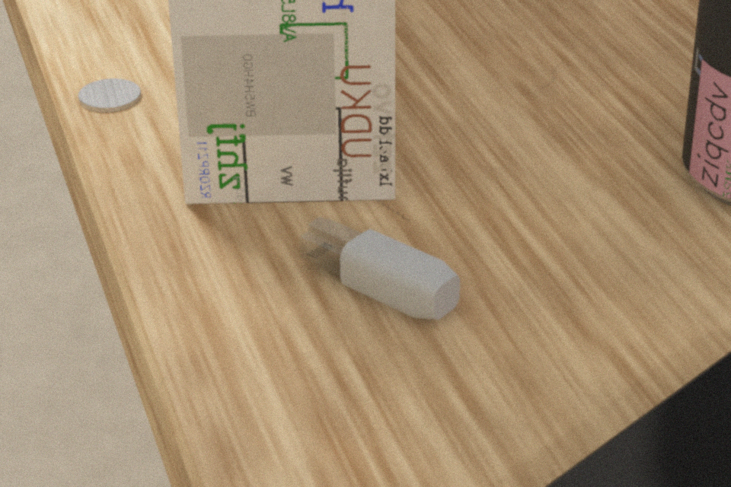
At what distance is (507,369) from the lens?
39.4 cm

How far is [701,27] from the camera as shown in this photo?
0.440 m

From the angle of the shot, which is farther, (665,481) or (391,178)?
(391,178)

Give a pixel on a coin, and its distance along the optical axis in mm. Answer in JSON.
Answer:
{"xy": [110, 95], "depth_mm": 512}

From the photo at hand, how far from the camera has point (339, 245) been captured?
423 millimetres

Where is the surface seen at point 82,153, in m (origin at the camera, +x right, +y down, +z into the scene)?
(-0.085, -0.027, 0.485)

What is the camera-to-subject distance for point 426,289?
0.404 meters

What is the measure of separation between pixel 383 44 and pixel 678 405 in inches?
5.10

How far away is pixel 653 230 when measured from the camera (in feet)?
1.462

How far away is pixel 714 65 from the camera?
1.433 ft

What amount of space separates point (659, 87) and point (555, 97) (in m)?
0.034

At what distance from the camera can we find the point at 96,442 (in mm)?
1626

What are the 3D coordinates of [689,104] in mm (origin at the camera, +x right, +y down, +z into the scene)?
(92, -39, 457)

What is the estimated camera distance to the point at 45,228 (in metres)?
1.964

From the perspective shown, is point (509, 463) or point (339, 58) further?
point (339, 58)

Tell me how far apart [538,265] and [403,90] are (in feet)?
0.352

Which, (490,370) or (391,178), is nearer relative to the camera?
(490,370)

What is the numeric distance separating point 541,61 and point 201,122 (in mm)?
139
